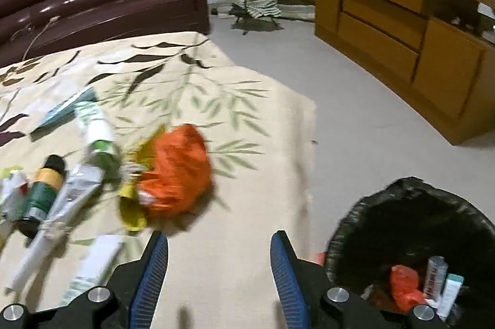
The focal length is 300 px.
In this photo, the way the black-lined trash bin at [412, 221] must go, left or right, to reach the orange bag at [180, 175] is left.
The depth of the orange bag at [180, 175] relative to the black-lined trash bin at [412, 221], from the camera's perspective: closer.
